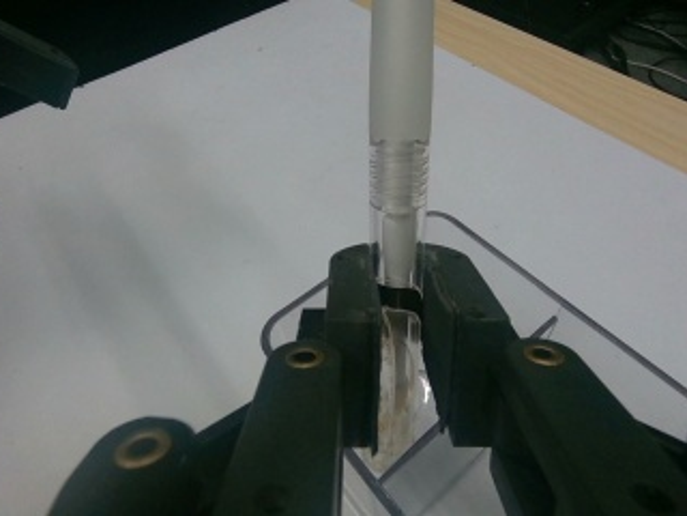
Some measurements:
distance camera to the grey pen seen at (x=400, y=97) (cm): 8
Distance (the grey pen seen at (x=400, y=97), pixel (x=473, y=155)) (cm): 22
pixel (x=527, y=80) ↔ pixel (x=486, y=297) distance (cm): 34
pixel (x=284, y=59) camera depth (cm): 39
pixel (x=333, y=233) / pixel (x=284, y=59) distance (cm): 20
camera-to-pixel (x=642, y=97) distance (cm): 34
